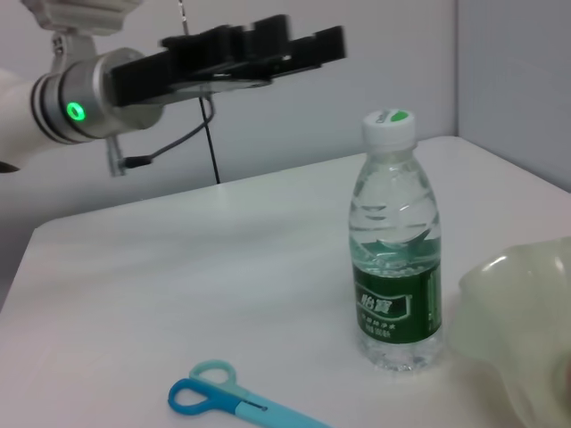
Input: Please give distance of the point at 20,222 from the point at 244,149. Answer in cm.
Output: 30.9 cm
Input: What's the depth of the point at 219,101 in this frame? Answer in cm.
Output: 72.4 cm
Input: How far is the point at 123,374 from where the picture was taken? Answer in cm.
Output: 41.5 cm
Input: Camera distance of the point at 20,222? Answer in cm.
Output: 71.4 cm
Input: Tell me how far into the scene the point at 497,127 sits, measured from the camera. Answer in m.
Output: 0.700 m
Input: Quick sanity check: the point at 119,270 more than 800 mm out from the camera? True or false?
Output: False
